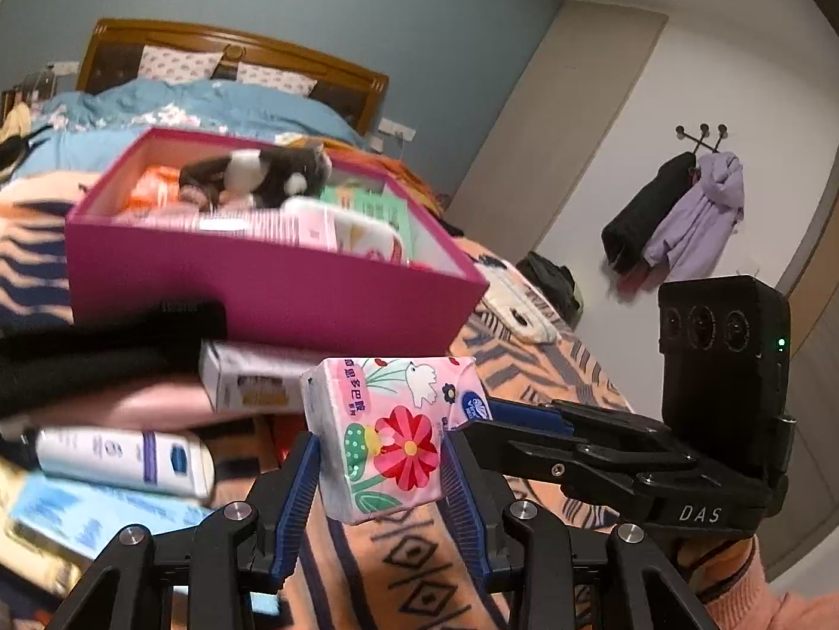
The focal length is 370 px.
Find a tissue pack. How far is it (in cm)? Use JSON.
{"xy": [379, 416], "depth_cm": 11.6}
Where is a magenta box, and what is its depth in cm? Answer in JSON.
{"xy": [296, 297], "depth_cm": 21.9}
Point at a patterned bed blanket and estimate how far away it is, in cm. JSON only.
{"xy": [382, 596], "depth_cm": 17.2}
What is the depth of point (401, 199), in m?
0.359
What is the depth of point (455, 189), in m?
2.474
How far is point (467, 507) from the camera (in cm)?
8.0
